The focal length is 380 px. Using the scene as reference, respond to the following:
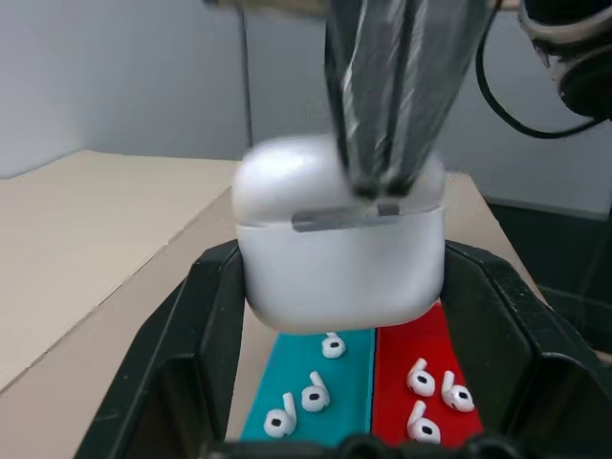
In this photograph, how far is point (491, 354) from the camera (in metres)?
0.069

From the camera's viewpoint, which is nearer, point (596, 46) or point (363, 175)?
point (363, 175)

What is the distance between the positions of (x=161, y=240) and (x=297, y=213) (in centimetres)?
41.1

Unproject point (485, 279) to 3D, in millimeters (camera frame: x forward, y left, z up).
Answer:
(73, -35, -9)

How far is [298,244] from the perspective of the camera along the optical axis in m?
0.086

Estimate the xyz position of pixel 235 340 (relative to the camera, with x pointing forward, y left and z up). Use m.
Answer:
(0.083, 0.015, -0.024)

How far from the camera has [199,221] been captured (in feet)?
1.679

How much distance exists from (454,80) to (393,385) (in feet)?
0.736

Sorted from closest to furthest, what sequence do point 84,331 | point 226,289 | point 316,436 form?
point 226,289, point 316,436, point 84,331

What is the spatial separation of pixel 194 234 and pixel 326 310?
0.411 metres

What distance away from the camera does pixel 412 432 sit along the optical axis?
208mm

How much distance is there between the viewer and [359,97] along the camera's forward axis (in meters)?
0.060

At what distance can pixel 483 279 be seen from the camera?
7.4 cm

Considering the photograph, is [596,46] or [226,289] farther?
[596,46]

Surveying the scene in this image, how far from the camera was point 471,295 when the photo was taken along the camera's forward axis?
0.258ft

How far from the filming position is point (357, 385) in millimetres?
244

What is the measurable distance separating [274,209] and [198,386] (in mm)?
39

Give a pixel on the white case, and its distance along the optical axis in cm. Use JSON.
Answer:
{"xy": [339, 240], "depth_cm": 8.5}
